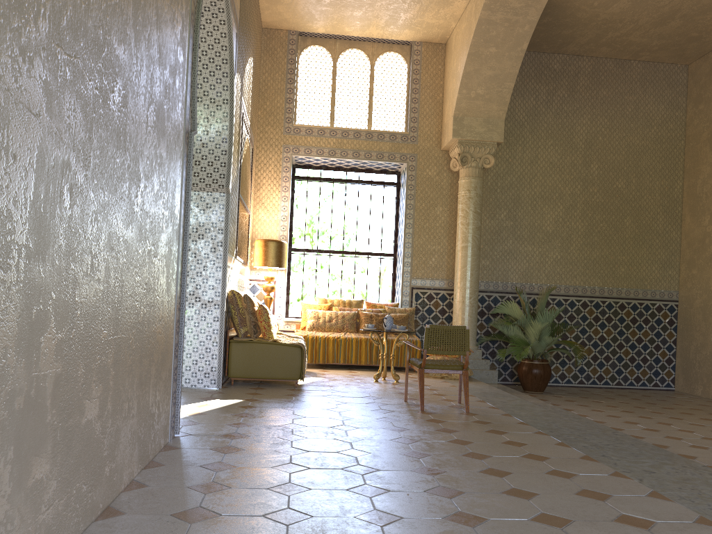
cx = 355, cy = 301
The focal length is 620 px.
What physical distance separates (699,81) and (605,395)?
818cm

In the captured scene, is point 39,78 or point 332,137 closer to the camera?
point 39,78

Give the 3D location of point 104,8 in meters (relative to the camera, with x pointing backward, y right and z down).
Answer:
(-3.56, -1.45, -1.69)

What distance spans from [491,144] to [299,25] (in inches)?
211

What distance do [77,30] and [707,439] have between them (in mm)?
9885

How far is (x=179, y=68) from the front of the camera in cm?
568

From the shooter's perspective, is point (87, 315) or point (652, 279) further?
point (652, 279)

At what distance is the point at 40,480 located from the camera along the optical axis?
9.73ft

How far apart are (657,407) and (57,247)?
493 inches

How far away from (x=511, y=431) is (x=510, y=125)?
10.1 metres

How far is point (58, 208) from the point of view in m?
3.02

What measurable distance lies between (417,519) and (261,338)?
653 cm

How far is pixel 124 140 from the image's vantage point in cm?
407

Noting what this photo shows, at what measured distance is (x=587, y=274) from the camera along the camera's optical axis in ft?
50.8

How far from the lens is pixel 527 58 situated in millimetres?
15381

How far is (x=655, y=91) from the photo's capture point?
15678 millimetres

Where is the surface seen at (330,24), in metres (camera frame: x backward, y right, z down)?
(-14.44, -0.60, -6.49)

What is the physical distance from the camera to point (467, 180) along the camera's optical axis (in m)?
14.3

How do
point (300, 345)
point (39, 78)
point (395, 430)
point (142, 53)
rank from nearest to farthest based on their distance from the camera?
point (39, 78), point (142, 53), point (395, 430), point (300, 345)

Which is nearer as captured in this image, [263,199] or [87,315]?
[87,315]

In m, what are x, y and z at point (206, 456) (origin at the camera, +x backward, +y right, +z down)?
(-5.51, -1.34, 1.39)

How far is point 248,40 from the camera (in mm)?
11691

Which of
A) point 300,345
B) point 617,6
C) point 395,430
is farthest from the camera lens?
point 617,6
